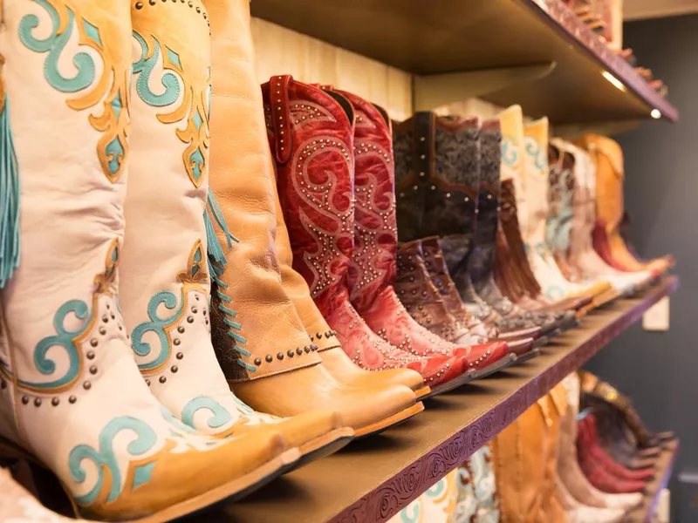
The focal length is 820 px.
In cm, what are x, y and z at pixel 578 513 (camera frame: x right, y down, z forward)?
(61, 67, 216)

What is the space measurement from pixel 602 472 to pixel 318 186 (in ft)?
6.07

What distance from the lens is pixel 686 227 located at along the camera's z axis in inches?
136

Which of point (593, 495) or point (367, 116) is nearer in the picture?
point (367, 116)

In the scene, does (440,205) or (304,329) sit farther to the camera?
(440,205)

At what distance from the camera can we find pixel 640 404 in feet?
11.7

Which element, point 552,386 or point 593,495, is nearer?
point 552,386

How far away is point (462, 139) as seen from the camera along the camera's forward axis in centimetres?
136

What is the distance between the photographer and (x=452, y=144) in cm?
135

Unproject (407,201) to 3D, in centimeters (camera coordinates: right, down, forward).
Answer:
(9, -10, 134)

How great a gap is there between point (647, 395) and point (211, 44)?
10.6ft

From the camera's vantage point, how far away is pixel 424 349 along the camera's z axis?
1.07m

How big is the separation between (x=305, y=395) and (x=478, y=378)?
386 mm

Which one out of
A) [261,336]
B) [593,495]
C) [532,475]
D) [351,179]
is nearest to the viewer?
[261,336]

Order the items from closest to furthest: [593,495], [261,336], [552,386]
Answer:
1. [261,336]
2. [552,386]
3. [593,495]

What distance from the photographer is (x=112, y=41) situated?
1.83ft

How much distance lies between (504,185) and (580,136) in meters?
1.33

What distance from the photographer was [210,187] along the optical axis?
750 millimetres

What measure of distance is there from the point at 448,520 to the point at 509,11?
833 millimetres

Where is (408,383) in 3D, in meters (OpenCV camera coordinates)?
(0.06, 0.12, 0.84)

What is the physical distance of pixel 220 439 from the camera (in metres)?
0.55

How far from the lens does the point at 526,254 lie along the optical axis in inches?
71.8

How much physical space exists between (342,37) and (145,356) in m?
1.00
